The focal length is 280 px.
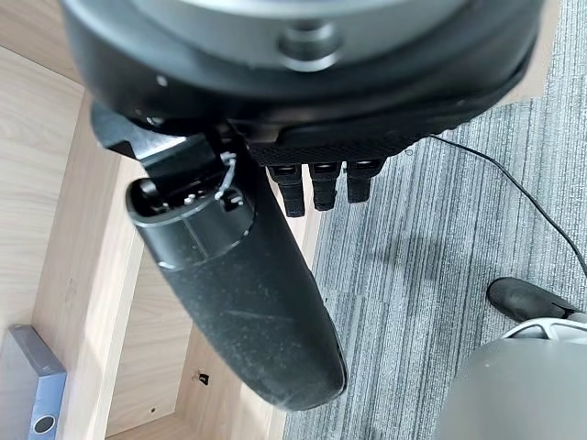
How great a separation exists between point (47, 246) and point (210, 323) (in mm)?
653

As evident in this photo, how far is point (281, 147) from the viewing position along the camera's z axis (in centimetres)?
6.5

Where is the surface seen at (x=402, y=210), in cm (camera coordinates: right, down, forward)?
(25.0, -4.3, 62.8)

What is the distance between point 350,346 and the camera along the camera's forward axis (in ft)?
2.131

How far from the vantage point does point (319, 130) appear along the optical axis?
0.058m

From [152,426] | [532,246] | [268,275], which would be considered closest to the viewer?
[268,275]

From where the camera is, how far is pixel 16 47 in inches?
16.79

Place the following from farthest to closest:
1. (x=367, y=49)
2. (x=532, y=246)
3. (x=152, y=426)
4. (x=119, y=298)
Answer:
(x=152, y=426) → (x=532, y=246) → (x=119, y=298) → (x=367, y=49)

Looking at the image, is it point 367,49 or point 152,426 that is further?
point 152,426

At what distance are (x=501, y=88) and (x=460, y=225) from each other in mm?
589

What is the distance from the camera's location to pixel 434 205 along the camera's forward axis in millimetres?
593

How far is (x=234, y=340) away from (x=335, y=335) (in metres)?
0.037

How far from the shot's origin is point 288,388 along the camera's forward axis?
88 millimetres

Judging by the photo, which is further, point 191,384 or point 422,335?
point 191,384

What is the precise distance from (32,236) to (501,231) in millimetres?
881

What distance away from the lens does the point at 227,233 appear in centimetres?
6.3

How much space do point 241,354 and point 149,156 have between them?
0.187 feet

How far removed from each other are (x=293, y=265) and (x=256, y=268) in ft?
0.043

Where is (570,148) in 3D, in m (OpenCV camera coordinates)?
(0.488, -0.141, 0.484)

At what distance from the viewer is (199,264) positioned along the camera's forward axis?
6.4 centimetres

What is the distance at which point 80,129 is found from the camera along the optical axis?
53.2 cm

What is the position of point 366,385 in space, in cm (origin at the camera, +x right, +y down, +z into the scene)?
(16.6, 34.4, 61.8)

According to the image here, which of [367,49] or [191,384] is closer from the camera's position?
[367,49]
